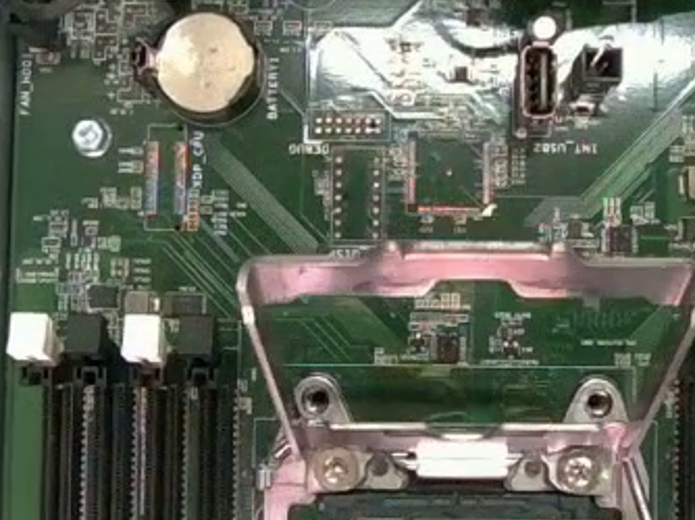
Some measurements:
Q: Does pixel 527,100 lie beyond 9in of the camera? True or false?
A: False.
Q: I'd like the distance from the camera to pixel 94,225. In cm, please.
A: It's roughly 17.2cm from the lens.
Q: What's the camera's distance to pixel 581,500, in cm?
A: It's 15.4cm away.
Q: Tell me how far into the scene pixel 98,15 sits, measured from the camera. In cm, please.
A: 17.5cm or so.
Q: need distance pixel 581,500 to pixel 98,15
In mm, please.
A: It's about 137mm.
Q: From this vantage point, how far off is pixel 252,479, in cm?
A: 16.3cm or so.
